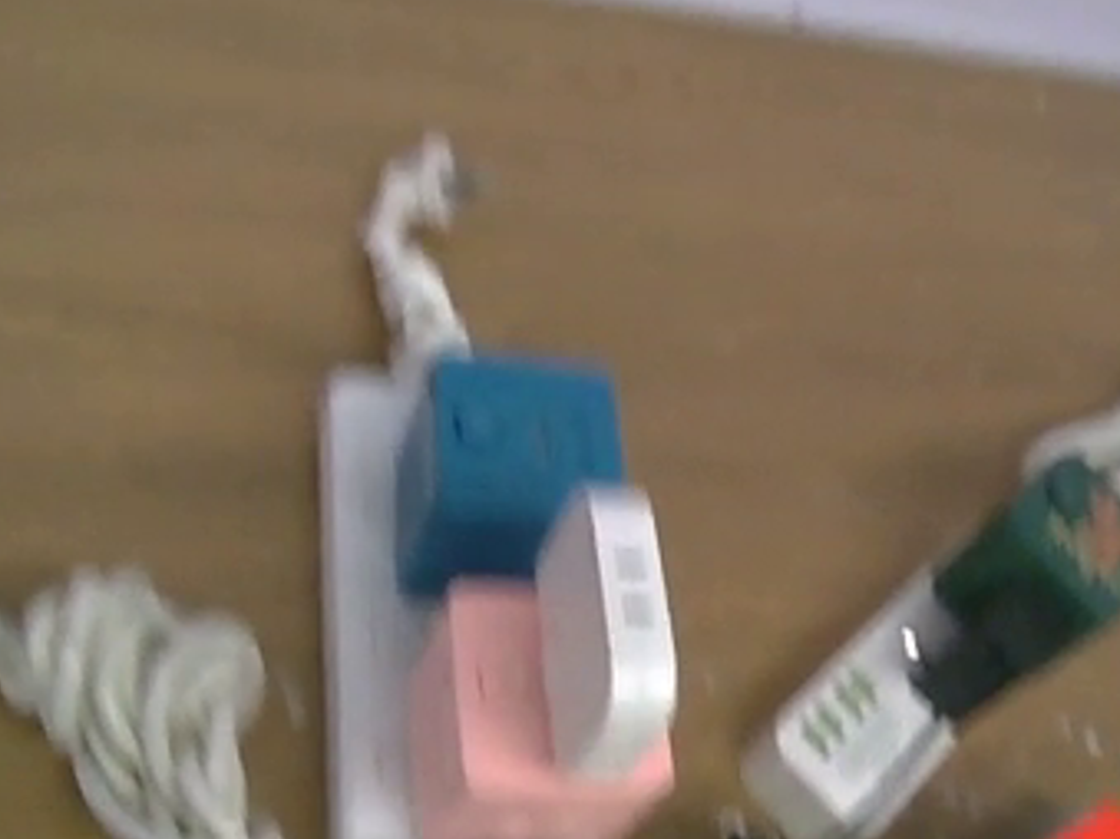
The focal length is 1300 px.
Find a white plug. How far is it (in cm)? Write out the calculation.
Position in the image: (609, 668)
Opposite edges: (596, 486), (617, 773)
Size in pixels = √((617 - 596)² + (773 - 486)²) = 288 px
Physical size ≈ 7.2 cm
Depth = focal length · physical size / size in pixels = 1300 · 7.2 / 288 = 32.5 cm
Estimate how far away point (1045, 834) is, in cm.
50.0
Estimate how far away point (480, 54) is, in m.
0.619
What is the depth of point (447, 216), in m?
0.543
